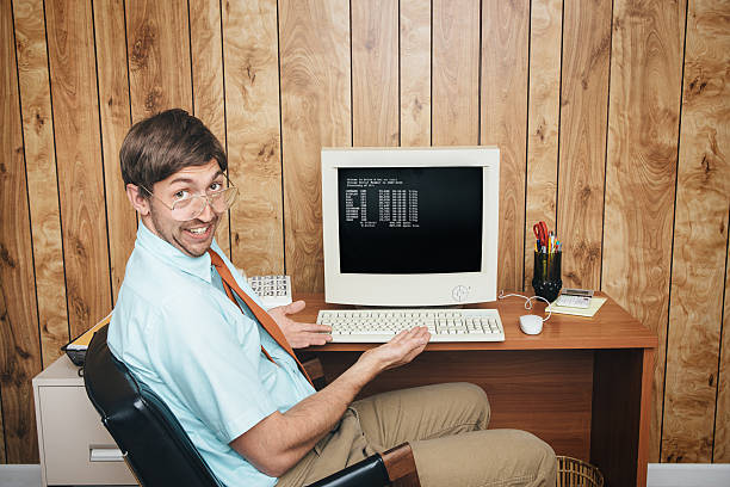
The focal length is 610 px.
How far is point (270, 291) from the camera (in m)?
2.018
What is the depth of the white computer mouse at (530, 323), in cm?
175.4
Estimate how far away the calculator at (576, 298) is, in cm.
200.2
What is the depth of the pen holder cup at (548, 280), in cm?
199.3
